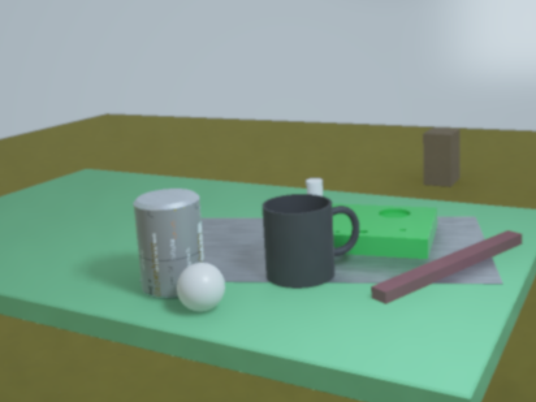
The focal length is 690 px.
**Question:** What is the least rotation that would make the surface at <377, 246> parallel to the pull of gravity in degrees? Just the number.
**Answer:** 0

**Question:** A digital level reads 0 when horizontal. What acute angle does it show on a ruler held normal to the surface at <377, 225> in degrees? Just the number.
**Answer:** 90

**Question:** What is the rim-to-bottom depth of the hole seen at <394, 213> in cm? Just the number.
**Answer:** 0.6

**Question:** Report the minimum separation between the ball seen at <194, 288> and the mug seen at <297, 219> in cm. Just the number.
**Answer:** 6.8

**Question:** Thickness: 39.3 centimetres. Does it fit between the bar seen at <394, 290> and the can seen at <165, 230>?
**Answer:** nope

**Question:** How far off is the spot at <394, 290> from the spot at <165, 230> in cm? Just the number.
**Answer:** 25.6

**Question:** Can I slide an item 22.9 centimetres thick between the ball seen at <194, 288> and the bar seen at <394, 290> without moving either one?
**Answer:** nope

